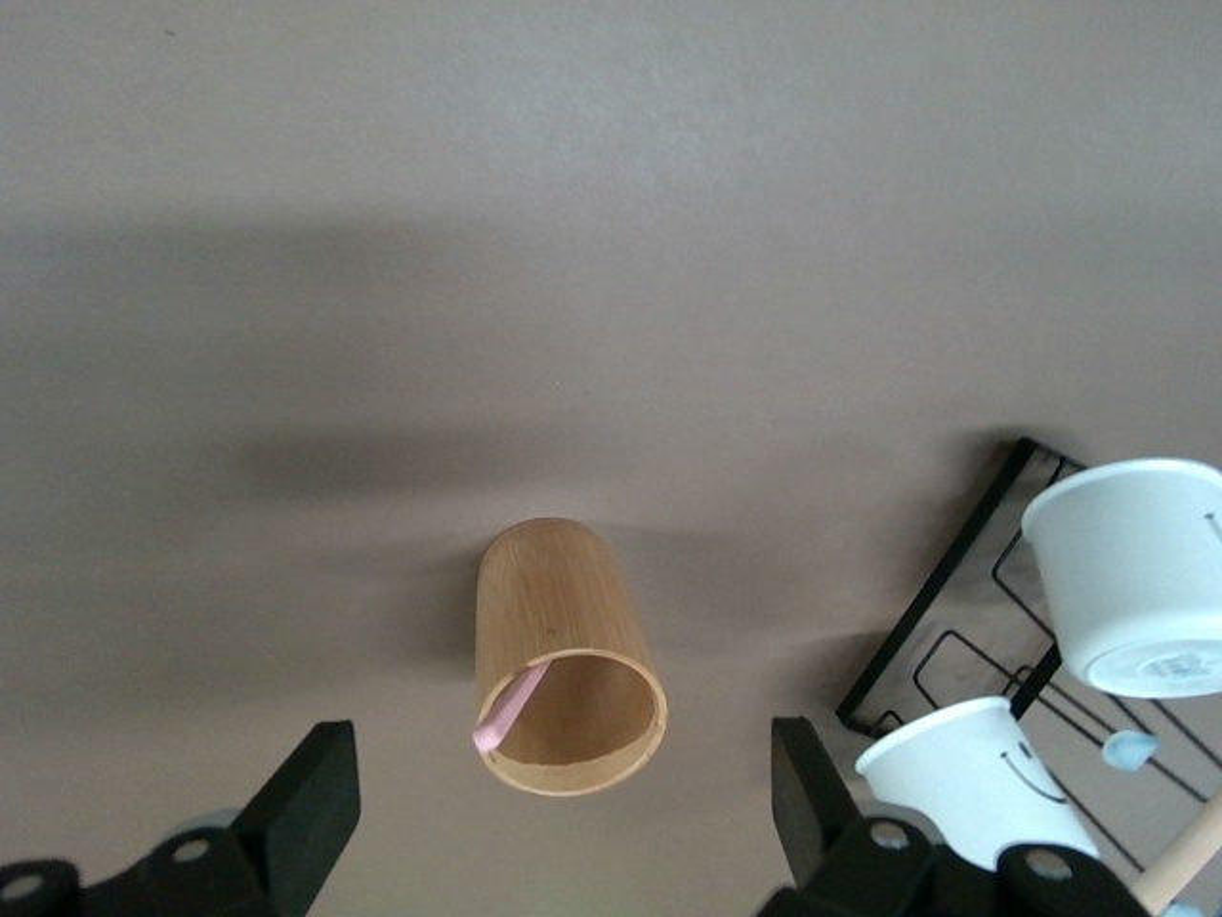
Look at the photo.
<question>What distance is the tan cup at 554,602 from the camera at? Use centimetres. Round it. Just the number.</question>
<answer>33</answer>
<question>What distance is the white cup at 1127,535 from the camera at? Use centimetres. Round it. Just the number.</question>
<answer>34</answer>
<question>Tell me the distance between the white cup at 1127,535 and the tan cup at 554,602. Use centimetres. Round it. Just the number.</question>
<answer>27</answer>
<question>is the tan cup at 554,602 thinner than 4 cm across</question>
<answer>no</answer>
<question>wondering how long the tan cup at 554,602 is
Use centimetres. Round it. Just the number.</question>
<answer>14</answer>
